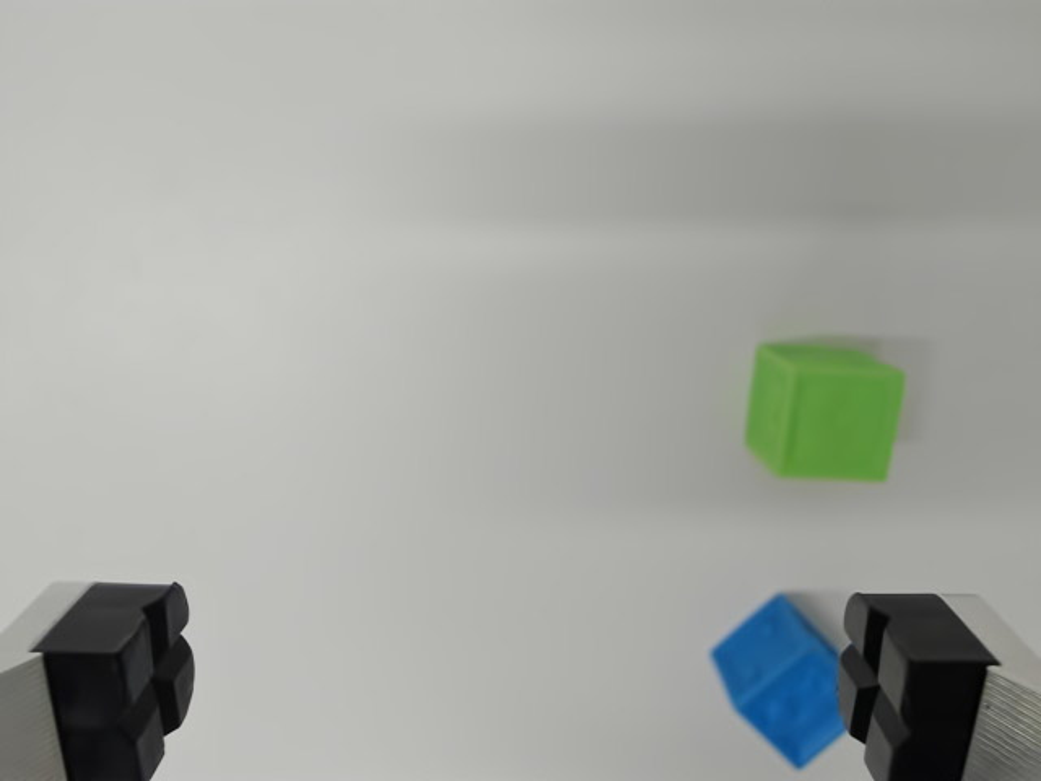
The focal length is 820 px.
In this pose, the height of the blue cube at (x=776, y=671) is 53 millimetres.
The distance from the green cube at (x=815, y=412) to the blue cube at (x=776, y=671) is 137 millimetres.
